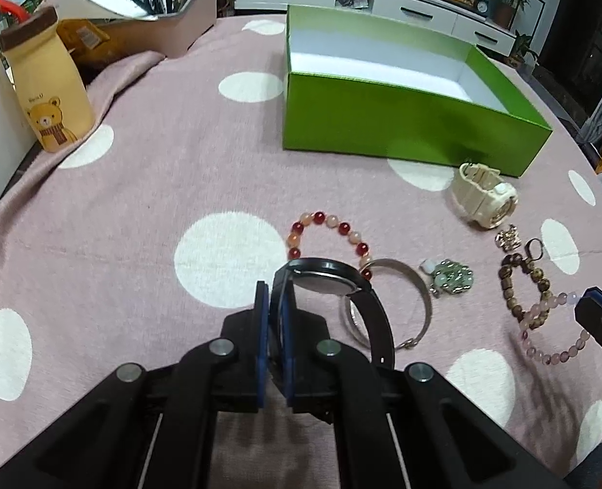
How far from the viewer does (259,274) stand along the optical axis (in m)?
0.183

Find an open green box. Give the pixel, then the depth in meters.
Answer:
(394, 124), 0.216 meters

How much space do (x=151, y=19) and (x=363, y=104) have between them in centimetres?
28.6

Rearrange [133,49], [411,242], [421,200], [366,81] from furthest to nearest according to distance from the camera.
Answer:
[133,49] > [421,200] > [411,242] > [366,81]

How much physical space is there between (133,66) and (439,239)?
0.370 metres

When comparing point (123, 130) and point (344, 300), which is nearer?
point (344, 300)

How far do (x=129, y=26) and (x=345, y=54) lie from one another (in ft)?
0.949

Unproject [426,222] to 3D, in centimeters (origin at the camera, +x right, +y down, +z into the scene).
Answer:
(9.9, -1.6, 22.1)

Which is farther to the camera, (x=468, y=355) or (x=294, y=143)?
(x=294, y=143)

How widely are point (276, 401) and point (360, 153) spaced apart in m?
0.200

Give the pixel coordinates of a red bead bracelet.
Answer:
[326,221]

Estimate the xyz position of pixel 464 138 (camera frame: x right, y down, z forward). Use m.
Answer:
(0.148, -0.089, 0.225)

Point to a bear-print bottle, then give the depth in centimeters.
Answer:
(49, 90), 16.3 centimeters

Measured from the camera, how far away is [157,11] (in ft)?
0.904

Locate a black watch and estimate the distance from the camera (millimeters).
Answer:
(331, 279), 117 millimeters

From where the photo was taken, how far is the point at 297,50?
0.332m

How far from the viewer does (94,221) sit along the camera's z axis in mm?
183

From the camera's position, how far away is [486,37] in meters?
1.428

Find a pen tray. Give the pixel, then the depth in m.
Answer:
[156, 22], 0.262 m

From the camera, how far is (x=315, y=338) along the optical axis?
85 mm

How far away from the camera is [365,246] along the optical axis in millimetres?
195

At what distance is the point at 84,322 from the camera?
0.146m
